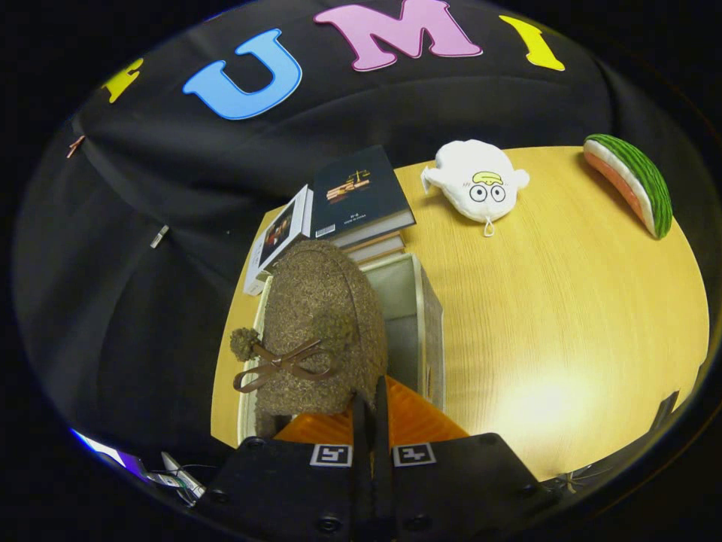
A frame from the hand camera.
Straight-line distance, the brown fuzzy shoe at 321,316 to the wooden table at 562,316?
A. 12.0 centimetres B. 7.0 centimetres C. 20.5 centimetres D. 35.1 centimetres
D
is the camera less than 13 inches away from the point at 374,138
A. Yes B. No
B
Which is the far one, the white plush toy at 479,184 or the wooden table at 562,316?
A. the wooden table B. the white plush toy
B
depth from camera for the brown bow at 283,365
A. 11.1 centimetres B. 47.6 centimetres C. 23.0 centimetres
A
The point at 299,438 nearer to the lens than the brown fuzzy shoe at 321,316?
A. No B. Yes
B
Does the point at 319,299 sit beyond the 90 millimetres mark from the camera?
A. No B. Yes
B
